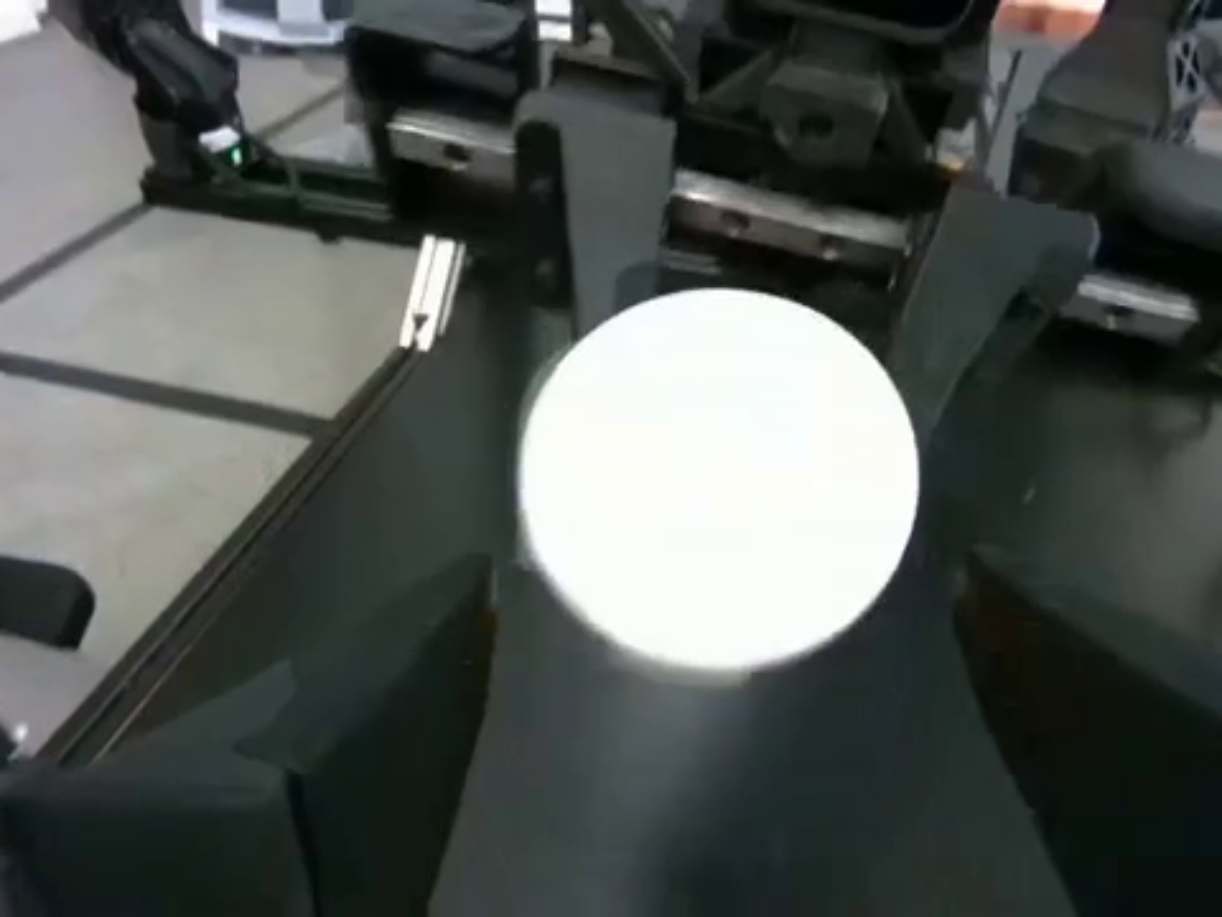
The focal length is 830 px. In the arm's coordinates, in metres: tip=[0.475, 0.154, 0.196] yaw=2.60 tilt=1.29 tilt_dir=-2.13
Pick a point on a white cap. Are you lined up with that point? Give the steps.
White cap: pixel (716, 480)
Where the gripper would land if lowered straight down: (743, 597)
Offset right in the picture ≈ -0.006 m
Offset up in the picture ≈ -0.007 m, after correcting for the viewing angle (in raw pixels, the point is above the landing spot)
Picture right, in the arm's axes = (cos(yaw), sin(yaw)) = (cos(2.60), sin(2.60)) = (-0.857, 0.516)
Picture up, in the arm's axes = (-sin(yaw), cos(yaw)) = (-0.516, -0.857)
Move = offset right * picture right + offset up * picture up = -0.006 * (-0.857, 0.516) + (-0.007) * (-0.516, -0.857) = (0.009, 0.003) m
Goal = tip + move = (0.475, 0.154) + (0.009, 0.003) = (0.484, 0.157) m
Length of the move = sqrt(0.009^2 + 0.003^2) = 0.009 m
Lined up (within 0.02 m)? 0.009 < 0.02, so yes
